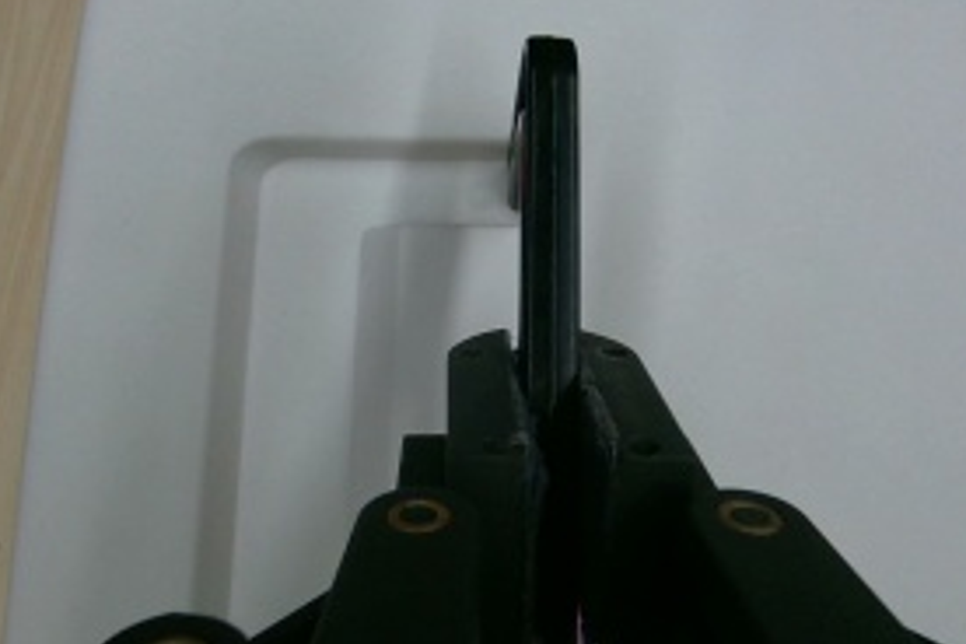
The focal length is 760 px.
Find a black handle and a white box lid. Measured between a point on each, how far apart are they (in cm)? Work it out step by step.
Black handle: pixel (544, 187), depth ≈ 9.3 cm
White box lid: pixel (708, 187), depth ≈ 13.3 cm
Difference across the image ≈ 3.4 cm
Depth difference = 13.3 − 9.3 = 4.0 cm
Total distance = √(difference across the image² + depth difference²) = √(3.4² + 4.0²) = 5.2 cm
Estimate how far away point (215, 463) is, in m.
0.120
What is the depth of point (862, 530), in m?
0.117
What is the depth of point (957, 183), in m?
0.130
